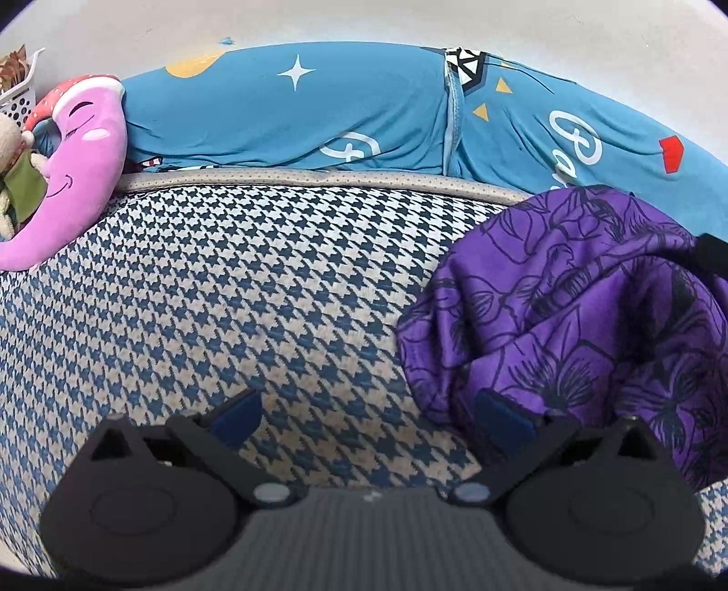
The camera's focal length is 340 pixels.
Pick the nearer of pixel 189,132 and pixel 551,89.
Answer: pixel 551,89
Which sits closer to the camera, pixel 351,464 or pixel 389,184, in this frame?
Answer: pixel 351,464
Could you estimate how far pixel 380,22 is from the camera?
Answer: 334 mm
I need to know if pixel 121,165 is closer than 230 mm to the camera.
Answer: no
